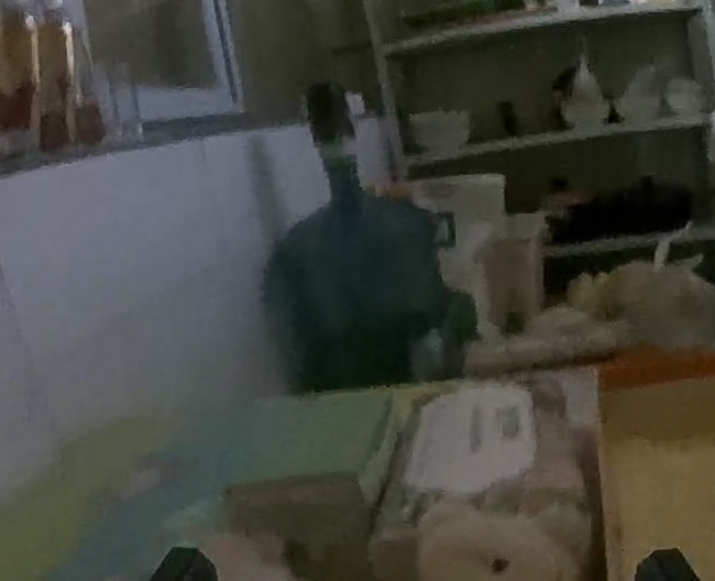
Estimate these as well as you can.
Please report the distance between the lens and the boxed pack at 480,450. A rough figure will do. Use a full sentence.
The boxed pack at 480,450 lies at roughly 281 mm from the camera.
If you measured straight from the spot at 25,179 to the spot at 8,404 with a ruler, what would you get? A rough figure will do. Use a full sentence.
The straight-line distance between the spot at 25,179 and the spot at 8,404 is 215 mm.
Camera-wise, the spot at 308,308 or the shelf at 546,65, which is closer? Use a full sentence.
From the camera's viewpoint, the closer of the spot at 308,308 and the shelf at 546,65 is the spot at 308,308.
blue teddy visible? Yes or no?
no
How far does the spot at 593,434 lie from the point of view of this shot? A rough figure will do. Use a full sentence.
The camera is separated from the spot at 593,434 by 314 mm.
